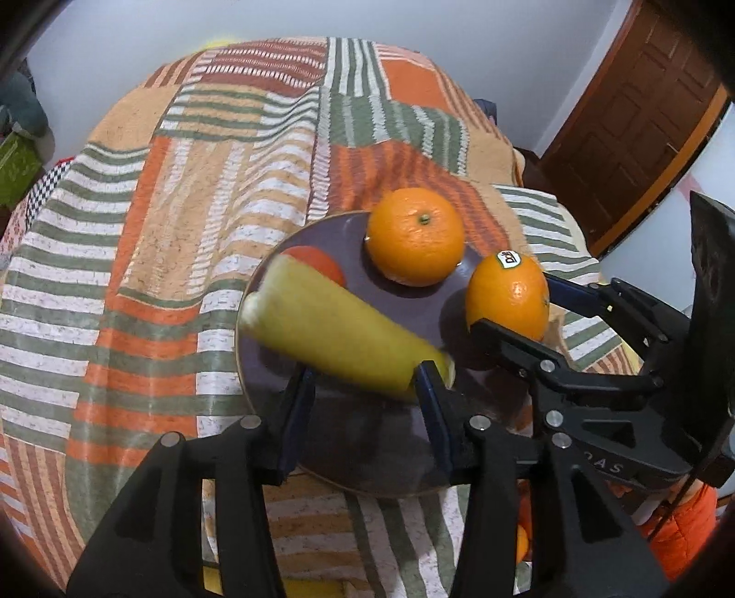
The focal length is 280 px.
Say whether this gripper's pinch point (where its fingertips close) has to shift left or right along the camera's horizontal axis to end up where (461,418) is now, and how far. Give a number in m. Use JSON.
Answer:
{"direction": "right", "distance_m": 0.029}

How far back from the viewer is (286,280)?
8.7 centimetres

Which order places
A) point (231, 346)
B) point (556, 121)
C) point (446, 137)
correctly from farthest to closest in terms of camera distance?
point (556, 121) → point (446, 137) → point (231, 346)

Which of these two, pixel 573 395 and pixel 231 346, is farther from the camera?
pixel 231 346

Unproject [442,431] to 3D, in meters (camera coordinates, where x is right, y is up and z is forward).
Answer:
(0.022, -0.040, 0.075)

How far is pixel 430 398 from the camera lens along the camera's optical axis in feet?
0.301

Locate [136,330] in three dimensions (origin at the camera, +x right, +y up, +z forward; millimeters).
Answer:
(-150, -22, 136)

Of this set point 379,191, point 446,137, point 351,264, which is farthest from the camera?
point 446,137

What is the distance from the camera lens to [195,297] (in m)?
0.164

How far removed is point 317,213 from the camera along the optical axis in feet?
0.708

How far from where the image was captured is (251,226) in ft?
0.580

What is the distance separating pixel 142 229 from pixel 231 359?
0.480 ft

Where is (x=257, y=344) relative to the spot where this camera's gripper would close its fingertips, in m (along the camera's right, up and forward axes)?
(-0.061, 0.009, 0.015)

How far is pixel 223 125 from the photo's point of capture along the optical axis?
24.3cm

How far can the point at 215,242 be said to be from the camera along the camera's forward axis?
0.611 feet

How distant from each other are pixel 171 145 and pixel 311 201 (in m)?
0.177

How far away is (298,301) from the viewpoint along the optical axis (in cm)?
8.8

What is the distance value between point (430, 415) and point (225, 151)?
0.950 feet

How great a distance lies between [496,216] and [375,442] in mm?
239

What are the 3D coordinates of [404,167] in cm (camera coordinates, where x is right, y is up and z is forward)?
(3.8, 13.5, 27.2)

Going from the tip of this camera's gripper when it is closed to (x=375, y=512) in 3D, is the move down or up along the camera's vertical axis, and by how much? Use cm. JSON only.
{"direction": "down", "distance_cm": 8.1}

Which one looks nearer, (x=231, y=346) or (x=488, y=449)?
(x=488, y=449)

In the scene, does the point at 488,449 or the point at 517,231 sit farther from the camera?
the point at 517,231

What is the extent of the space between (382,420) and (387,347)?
6.1 centimetres

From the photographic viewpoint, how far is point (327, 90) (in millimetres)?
296

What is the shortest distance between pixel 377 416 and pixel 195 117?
343 millimetres

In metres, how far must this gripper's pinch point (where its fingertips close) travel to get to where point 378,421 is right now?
0.039
